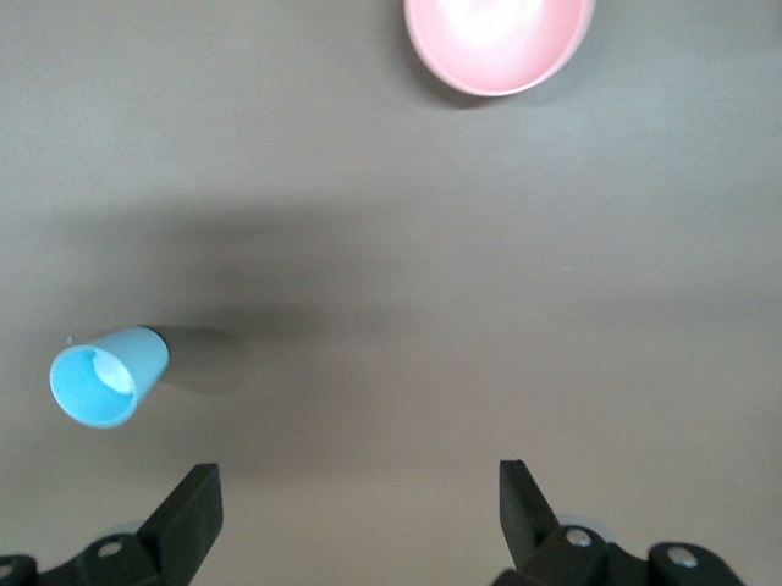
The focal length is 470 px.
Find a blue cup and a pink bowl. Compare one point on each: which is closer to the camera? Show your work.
Blue cup: pixel (102, 377), depth ≈ 45.9 cm
Pink bowl: pixel (490, 48), depth ≈ 39.0 cm
Compare the depths: 39.0 < 45.9
Closer to the camera: pink bowl
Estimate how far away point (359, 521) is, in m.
0.542
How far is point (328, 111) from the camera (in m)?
0.418
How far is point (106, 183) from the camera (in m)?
0.443
